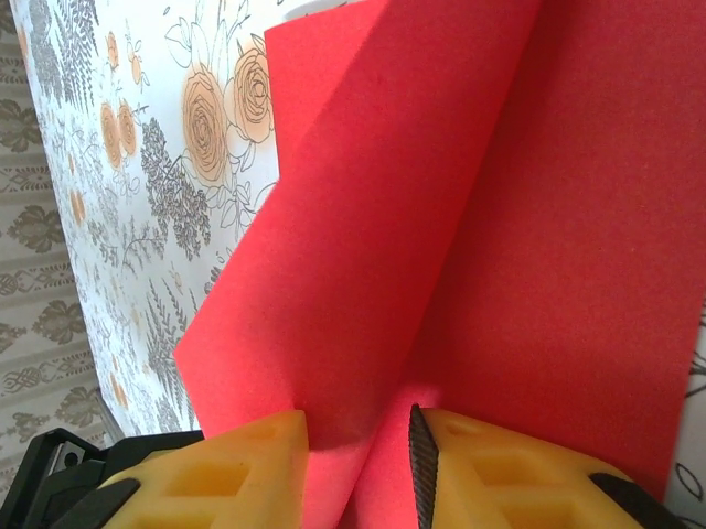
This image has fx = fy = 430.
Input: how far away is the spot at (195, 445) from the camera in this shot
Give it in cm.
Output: I'd say 7.3 cm.
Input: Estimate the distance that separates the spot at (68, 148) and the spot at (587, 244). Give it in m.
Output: I get 0.452 m.
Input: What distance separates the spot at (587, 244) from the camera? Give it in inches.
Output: The camera is 2.5 in from the spot at (587, 244).
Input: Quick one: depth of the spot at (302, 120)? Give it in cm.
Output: Looks like 10.8 cm.
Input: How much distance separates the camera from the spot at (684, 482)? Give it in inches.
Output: The depth is 2.4 in.
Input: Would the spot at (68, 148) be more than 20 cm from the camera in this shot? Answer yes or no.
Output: Yes.
